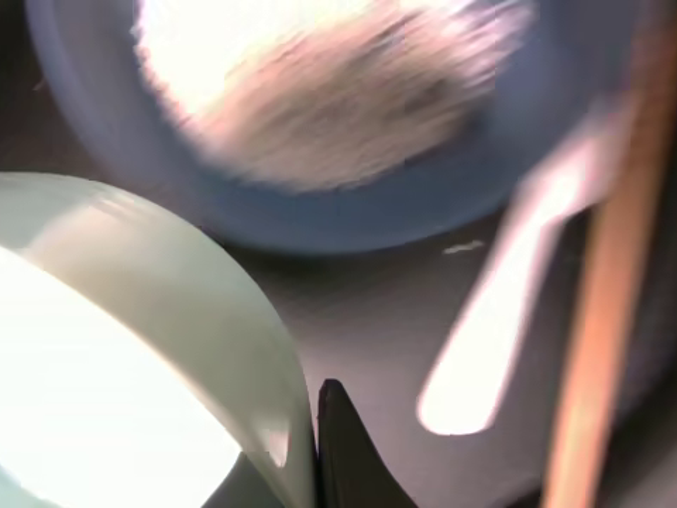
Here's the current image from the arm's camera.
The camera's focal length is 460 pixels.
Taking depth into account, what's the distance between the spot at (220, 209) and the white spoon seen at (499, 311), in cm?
around 13 centimetres
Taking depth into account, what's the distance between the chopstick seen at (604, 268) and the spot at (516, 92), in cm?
around 8 centimetres
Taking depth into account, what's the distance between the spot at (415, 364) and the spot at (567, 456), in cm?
around 7 centimetres
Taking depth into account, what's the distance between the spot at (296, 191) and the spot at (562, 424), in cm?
around 15 centimetres
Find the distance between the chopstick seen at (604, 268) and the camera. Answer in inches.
around 7 inches
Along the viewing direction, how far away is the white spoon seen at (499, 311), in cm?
around 19 centimetres
